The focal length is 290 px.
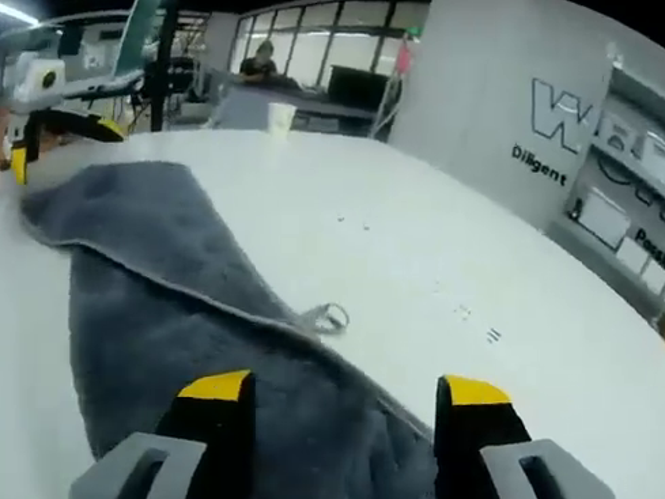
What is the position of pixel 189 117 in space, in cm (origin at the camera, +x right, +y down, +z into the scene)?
(-177.4, -162.5, 298.1)

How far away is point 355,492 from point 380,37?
4.159 metres

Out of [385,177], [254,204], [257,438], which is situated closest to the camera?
[257,438]

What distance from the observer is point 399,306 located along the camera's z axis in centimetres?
26.2

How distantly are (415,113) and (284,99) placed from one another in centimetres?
120.5

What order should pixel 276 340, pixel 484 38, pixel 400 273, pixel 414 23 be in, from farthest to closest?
pixel 414 23, pixel 484 38, pixel 400 273, pixel 276 340

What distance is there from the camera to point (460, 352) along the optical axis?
226mm

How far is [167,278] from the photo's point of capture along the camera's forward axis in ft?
0.663

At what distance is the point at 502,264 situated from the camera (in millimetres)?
408

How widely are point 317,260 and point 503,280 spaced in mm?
272

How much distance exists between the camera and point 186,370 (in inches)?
5.72

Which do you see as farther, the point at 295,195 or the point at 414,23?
the point at 414,23

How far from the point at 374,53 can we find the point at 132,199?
3905mm

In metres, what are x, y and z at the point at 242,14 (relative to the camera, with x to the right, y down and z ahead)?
(-1.983, -5.112, 4.480)

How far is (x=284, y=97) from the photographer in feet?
6.734

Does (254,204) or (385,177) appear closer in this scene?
(254,204)

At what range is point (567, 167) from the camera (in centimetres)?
164.1

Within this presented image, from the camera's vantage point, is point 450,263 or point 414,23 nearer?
point 450,263

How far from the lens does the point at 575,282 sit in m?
0.453

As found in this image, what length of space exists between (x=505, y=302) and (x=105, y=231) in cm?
46.0

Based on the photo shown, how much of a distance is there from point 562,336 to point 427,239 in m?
0.244

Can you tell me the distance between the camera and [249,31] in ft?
15.162

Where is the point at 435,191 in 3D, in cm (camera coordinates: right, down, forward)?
(24.5, -13.9, 64.4)
